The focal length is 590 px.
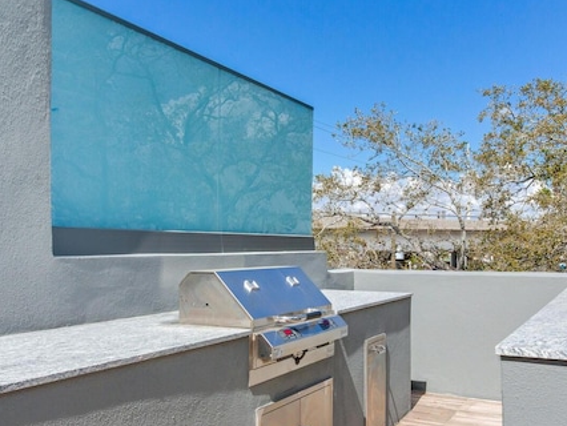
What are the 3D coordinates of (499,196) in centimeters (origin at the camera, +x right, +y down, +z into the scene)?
(323, -25, 862)

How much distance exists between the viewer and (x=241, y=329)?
8.10ft

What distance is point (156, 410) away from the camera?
200 cm

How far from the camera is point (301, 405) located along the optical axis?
284 centimetres

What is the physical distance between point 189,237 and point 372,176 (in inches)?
269

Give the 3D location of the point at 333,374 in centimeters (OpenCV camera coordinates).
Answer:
(28, 90, 322)

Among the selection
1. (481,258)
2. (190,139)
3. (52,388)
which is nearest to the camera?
(52,388)

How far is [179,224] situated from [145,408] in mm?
1699

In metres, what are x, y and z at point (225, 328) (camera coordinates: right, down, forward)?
(-0.25, 0.50, 2.51)

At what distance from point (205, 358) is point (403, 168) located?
825 centimetres

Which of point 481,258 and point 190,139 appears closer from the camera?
point 190,139

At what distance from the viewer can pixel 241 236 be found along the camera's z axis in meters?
4.09

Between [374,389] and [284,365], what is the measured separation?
51.4 inches

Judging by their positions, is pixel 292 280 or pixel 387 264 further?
pixel 387 264

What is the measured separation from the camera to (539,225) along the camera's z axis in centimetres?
767

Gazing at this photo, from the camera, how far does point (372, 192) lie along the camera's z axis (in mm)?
9972

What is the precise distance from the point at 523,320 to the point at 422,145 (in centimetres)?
555

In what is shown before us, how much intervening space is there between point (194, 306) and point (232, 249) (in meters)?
1.32

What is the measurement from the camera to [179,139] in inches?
139

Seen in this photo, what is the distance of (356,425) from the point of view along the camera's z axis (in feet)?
11.5

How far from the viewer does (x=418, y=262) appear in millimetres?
9755

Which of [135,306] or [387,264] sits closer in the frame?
[135,306]

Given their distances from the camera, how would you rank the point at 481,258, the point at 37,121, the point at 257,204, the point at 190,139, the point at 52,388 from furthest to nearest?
1. the point at 481,258
2. the point at 257,204
3. the point at 190,139
4. the point at 37,121
5. the point at 52,388
